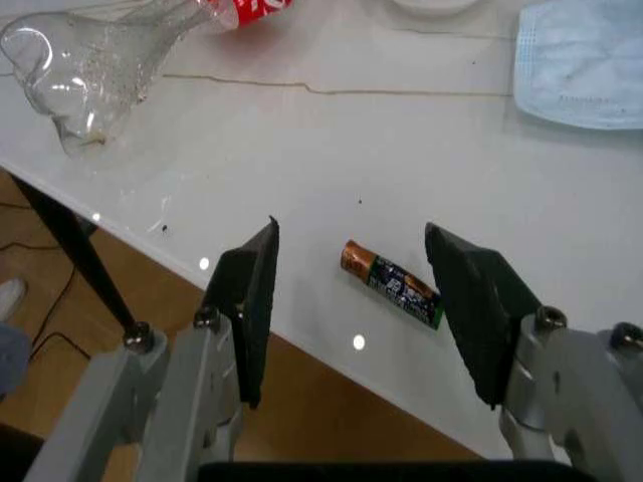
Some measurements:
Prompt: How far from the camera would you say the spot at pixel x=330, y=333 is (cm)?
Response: 12.7

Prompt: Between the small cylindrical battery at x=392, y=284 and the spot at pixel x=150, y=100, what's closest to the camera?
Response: small cylindrical battery at x=392, y=284

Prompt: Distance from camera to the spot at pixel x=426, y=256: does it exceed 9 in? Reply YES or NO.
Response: NO

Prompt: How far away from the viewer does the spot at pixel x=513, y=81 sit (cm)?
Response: 17.2

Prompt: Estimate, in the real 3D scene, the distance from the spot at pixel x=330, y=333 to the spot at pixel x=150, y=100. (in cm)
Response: 17.5

